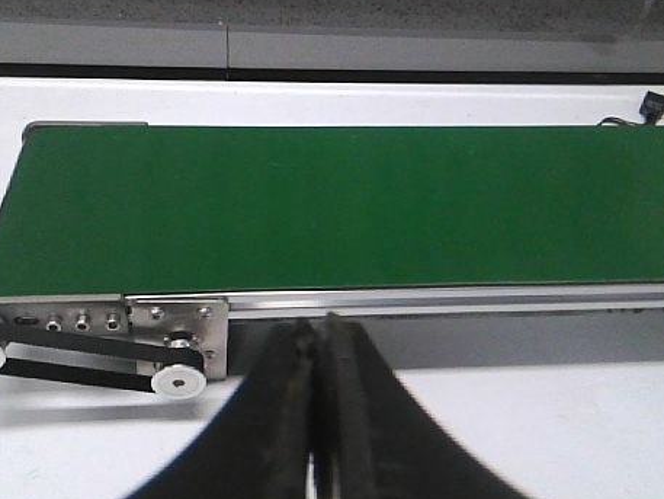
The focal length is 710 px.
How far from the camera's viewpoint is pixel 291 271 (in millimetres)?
384

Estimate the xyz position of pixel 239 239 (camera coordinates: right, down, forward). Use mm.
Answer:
(-52, -6, 398)

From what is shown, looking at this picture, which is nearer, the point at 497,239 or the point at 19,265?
the point at 19,265

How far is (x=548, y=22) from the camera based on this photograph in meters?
0.634

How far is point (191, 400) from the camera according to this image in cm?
40.2

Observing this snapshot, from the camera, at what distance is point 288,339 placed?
11.1 centimetres

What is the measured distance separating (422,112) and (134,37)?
0.260m

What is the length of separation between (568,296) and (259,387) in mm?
333

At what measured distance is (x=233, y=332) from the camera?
1.410 ft

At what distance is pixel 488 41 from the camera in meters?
0.651

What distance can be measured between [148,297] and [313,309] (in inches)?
3.37

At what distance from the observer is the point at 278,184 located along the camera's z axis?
0.435 meters

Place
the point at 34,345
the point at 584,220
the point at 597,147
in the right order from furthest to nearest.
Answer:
the point at 597,147
the point at 584,220
the point at 34,345

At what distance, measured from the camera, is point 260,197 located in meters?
0.424

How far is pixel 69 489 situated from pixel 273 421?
1.033 feet

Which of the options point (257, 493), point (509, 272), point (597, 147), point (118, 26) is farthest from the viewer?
point (118, 26)

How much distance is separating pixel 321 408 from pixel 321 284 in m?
0.272

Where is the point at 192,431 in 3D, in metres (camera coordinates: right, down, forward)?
(-0.075, 0.097, 0.390)

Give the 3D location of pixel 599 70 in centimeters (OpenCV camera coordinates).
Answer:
(25.9, -17.4, 69.3)

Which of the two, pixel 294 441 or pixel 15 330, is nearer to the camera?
pixel 294 441

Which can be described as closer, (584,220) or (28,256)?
(28,256)

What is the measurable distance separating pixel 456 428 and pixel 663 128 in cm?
26.8

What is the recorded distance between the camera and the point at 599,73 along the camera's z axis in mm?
694
